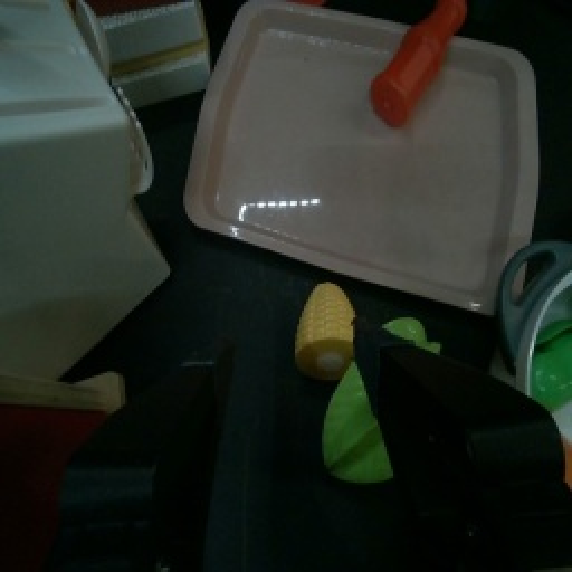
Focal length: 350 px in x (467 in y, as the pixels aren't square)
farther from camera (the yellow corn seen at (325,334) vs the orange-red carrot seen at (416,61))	The orange-red carrot.
